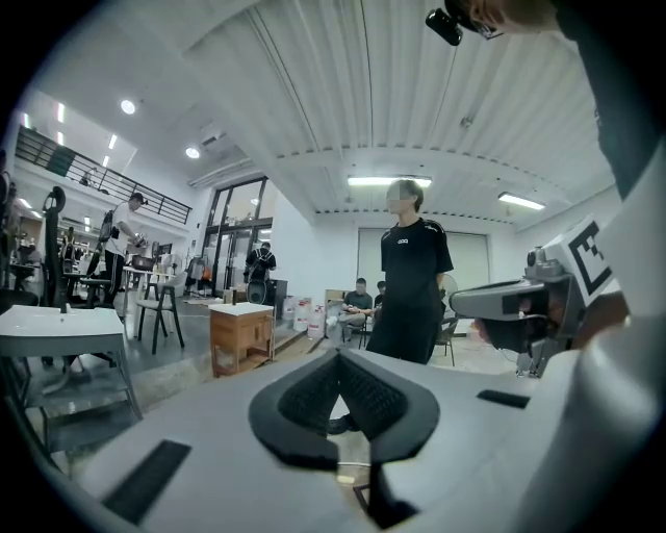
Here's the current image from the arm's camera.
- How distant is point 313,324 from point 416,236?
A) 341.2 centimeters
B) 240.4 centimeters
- B)
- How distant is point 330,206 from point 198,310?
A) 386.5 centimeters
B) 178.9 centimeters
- A)
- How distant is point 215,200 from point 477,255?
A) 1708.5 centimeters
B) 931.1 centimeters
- B)
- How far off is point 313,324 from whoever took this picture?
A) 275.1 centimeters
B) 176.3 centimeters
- A)
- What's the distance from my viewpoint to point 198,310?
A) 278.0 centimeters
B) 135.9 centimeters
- A)
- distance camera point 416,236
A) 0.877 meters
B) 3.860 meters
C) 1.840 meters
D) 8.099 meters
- A)
